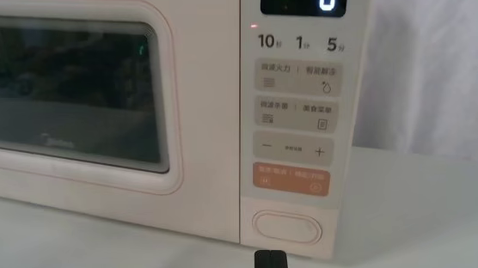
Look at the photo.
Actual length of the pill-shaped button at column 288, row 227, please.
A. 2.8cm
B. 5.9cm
B. 5.9cm
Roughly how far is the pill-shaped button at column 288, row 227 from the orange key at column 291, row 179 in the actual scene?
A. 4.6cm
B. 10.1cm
A. 4.6cm
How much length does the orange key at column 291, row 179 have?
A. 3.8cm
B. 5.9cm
B. 5.9cm
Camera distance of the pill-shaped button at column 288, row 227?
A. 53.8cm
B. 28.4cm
B. 28.4cm
